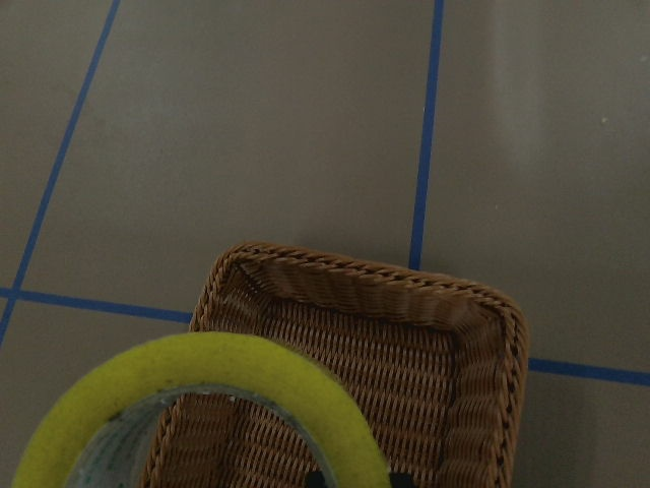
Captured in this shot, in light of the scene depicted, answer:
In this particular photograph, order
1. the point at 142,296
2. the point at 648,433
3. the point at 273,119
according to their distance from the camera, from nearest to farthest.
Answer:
1. the point at 648,433
2. the point at 142,296
3. the point at 273,119

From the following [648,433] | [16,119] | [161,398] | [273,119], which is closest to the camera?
[161,398]

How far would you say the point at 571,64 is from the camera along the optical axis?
45.6 centimetres

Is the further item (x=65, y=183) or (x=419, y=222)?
(x=65, y=183)

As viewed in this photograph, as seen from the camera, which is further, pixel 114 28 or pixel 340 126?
pixel 114 28

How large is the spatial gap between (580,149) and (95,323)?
1.602 feet

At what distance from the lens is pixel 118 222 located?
49.4cm

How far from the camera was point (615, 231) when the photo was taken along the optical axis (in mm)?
403

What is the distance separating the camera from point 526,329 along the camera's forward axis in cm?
32.8

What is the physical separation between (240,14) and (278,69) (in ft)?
0.32

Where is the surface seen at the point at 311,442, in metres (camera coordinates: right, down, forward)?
(-0.004, 0.052, 0.124)

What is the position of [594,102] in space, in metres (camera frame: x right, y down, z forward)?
(0.253, -0.135, 0.440)

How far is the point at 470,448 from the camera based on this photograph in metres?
0.33

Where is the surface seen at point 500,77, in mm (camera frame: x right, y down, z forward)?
(173, -166, 465)

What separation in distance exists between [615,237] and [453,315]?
0.17 m

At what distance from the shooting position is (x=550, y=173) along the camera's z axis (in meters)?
0.43

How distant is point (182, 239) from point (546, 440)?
369 mm

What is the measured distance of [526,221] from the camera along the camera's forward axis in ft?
1.37

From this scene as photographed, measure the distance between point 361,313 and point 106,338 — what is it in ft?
0.82

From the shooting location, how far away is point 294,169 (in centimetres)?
47.5

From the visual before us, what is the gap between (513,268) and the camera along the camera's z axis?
40.8 cm

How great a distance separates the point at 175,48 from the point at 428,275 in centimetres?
41.0

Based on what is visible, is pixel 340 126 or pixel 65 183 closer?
pixel 340 126
